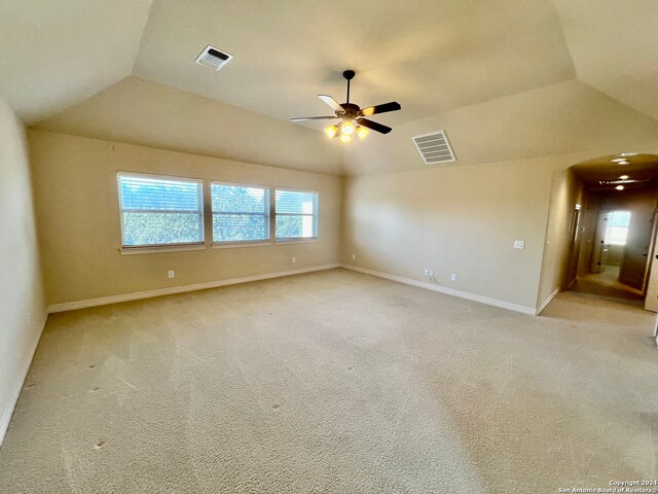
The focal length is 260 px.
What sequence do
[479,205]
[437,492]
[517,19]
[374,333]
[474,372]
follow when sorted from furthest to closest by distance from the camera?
[479,205]
[374,333]
[474,372]
[517,19]
[437,492]

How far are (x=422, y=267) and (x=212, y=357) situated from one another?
4.33 m

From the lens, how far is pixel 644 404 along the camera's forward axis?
7.07 ft

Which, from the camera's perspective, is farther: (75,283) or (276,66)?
(75,283)

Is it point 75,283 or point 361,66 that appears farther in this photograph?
point 75,283

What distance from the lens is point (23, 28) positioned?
161 centimetres

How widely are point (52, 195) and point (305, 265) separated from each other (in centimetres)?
456

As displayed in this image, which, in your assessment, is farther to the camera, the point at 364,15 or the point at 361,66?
the point at 361,66

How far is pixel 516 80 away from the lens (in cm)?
290

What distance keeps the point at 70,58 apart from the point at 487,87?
4.14 metres

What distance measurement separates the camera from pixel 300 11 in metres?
2.08

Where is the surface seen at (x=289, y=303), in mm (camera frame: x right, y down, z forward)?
(-661, 935, 4355)

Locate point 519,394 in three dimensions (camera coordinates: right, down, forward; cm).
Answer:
(164, 127, 224)

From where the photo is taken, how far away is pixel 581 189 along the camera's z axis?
6.11 metres

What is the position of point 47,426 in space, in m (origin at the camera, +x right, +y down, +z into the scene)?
(-1.91, 1.22, 1.77)

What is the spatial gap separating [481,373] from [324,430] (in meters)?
1.69

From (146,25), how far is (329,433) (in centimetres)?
359

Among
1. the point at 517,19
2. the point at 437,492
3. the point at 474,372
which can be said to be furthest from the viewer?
the point at 474,372

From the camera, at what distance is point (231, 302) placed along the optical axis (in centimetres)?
430

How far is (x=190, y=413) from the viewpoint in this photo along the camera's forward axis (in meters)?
1.94

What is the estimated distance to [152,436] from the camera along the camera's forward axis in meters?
1.72

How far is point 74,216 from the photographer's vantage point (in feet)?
12.2

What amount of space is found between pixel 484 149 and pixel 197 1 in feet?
13.8
